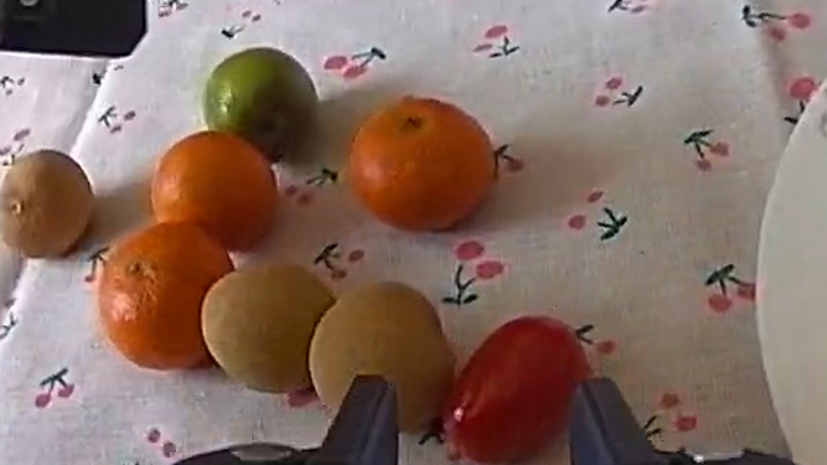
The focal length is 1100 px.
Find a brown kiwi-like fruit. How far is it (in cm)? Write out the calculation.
Pixel: (384, 329)
Edges: (315, 331), (453, 372)
Apparent size = √((453 - 315)² + (372 - 331)²) = 144 px
Actual size ≈ 2.7 cm
Depth = focal length × actual size / apparent size = 1100 × 2.7 / 144 = 20.6 cm
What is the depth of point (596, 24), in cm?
28.6
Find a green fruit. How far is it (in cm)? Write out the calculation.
Pixel: (263, 97)
Edges: (212, 72), (311, 123)
Apparent size = √((311 - 212)² + (123 - 72)²) = 111 px
Actual size ≈ 2.8 cm
Depth = focal length × actual size / apparent size = 1100 × 2.8 / 111 = 27.7 cm
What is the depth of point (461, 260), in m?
0.24
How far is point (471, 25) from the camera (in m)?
0.31
